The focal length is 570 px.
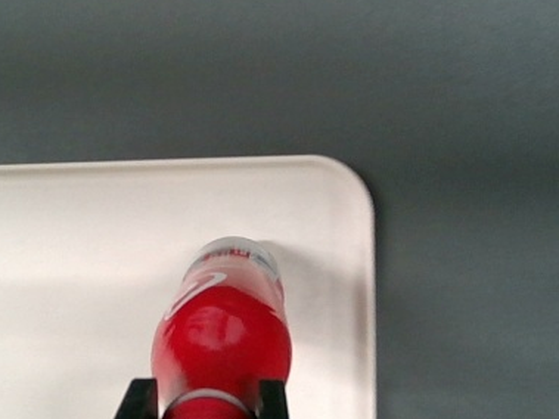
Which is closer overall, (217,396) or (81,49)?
(217,396)

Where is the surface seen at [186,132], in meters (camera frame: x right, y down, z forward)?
(-0.056, -0.046, 0.335)

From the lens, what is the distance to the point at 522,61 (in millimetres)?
323

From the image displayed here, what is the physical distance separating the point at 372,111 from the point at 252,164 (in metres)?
0.074

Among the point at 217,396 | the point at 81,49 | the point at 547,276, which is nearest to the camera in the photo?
the point at 217,396

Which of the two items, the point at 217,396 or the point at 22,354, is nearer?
the point at 217,396

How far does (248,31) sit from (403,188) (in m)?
0.127

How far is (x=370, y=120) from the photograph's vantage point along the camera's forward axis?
0.328m

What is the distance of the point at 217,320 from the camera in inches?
6.88

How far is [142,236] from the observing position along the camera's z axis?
33.6cm

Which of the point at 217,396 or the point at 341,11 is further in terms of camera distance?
the point at 341,11

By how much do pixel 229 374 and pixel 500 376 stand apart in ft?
0.701

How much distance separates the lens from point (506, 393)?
0.321 m

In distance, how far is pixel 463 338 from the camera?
1.059 feet

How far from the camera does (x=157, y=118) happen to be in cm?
33.7

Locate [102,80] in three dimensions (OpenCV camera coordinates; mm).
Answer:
(-108, -79, 340)

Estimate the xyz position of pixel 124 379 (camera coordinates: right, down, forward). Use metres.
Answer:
(-0.094, 0.103, 0.336)

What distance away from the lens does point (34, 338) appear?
0.341 metres

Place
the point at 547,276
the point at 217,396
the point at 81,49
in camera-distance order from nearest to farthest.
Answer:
the point at 217,396
the point at 547,276
the point at 81,49

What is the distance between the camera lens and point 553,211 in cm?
32.1

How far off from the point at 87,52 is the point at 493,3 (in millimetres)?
237

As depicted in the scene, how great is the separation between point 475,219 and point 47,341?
10.37 inches

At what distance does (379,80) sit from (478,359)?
165mm
